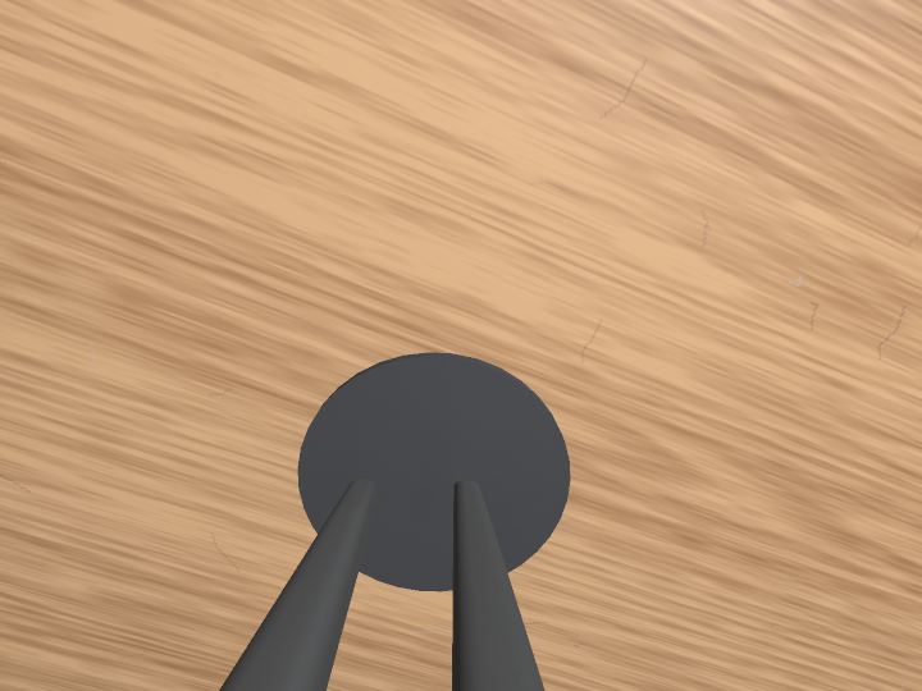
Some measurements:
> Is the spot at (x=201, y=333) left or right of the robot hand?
left
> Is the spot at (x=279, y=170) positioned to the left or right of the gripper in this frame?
left
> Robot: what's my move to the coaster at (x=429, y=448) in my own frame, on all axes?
right: 0.1 in / up: 0.0 in / forward: 1.0 in
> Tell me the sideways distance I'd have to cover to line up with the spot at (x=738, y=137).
right: 3.6 in
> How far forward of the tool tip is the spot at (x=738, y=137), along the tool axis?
1.1 in
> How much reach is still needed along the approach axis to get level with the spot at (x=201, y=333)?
1.1 in
